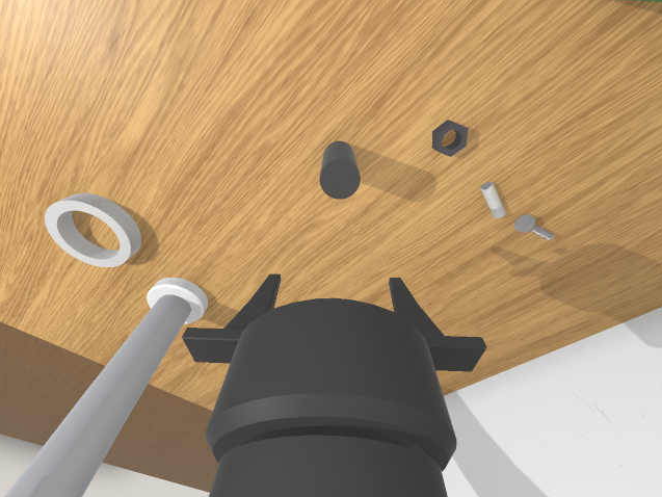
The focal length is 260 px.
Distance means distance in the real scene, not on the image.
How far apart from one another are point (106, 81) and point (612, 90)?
1.747 ft

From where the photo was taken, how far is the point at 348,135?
0.30m

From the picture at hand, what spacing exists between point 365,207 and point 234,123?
186mm

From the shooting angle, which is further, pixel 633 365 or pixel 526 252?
pixel 633 365

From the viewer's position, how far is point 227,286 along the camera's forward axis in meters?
0.43

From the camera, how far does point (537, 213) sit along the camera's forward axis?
34.9 centimetres

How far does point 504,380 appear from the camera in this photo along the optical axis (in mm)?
536

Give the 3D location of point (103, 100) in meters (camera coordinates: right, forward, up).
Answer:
(-0.248, 0.282, 0.162)

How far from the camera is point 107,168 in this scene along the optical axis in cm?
32.3

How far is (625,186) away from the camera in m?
0.33

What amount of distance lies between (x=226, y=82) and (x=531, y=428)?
70.7 cm

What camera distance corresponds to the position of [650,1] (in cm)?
23.4

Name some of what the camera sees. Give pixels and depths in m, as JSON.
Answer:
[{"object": "cylinder", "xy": [339, 171], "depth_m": 0.237}, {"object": "bolt", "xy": [529, 225], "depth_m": 0.332}, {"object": "nut", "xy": [455, 144], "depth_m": 0.293}, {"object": "battery", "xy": [493, 200], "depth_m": 0.324}]

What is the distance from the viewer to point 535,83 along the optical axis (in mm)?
269

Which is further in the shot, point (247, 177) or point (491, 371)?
point (491, 371)

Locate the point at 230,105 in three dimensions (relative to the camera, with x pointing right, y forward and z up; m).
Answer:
(-0.110, 0.283, 0.157)

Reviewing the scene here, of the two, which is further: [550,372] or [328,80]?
[550,372]

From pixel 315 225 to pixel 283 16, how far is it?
221mm
